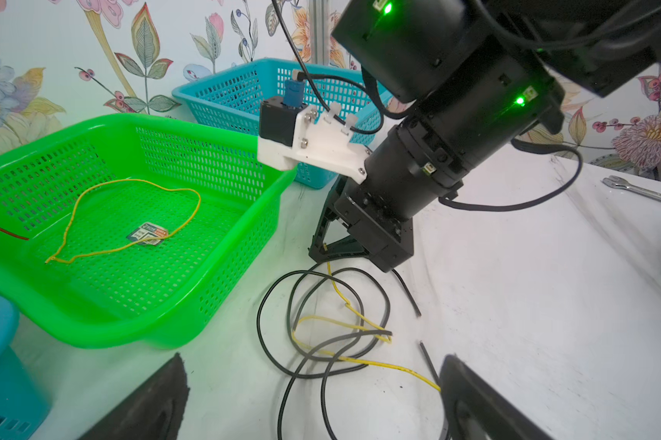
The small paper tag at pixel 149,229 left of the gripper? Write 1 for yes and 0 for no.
1

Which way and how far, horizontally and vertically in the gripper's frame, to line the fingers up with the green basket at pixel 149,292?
left by 7.2 in, down by 4.2 in

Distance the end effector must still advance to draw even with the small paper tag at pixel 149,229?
about 10.0 in

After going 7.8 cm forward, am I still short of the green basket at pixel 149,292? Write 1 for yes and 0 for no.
1

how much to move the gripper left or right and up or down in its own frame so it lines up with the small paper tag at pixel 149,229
left by 8.9 in, down by 3.1 in

